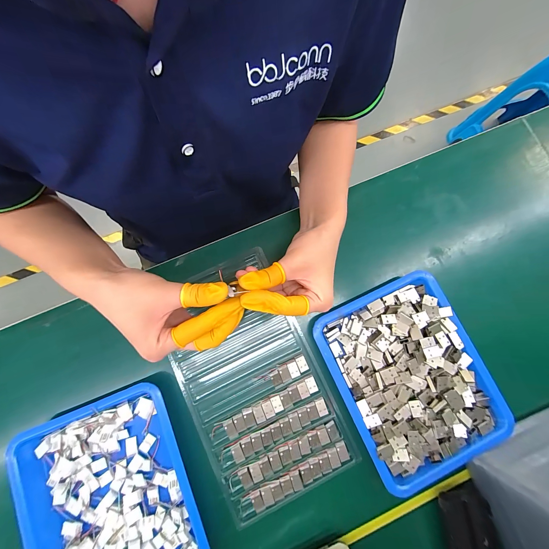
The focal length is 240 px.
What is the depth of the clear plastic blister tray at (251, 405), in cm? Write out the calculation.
Edge pixels: (199, 272), (299, 494)
True span ≈ 30.8 cm
Span in the image = √((299 - 199)² + (494 - 272)²) = 243 px
Distance = focal length × true span / span in the image = 240 × 30.8 / 243 = 30.4 cm
